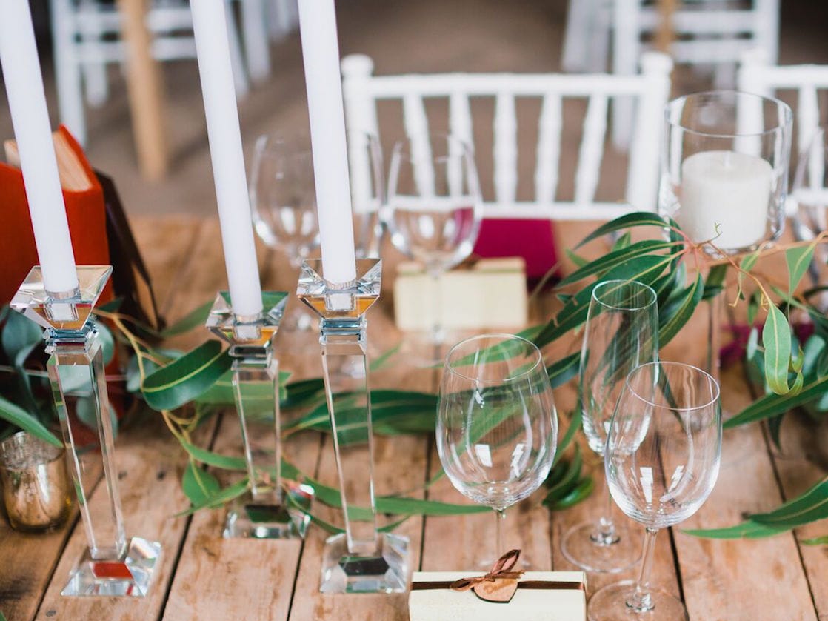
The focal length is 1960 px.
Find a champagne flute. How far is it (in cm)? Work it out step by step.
Pixel: (599, 396)
Opposite edges: (594, 569), (620, 281)
Size in the image = sqrt((620 - 594)**2 + (569 - 281)**2) = 289 px
True size ~ 18.2 cm
Distance from the camera = focal length * true size / size in the image = 1960 * 18.2 / 289 = 123.4 cm
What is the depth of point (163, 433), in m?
1.415
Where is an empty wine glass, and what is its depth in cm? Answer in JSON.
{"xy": [658, 488], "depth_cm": 116.5}
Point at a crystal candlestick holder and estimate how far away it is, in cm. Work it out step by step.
Pixel: (88, 379)
Opposite edges: (36, 266), (117, 596)
Size in the image = sqrt((117 - 36)**2 + (596 - 266)**2) = 340 px
True size ~ 21.3 cm
Distance from the camera = focal length * true size / size in the image = 1960 * 21.3 / 340 = 122.8 cm
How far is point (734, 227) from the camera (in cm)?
138.4
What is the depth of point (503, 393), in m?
1.145
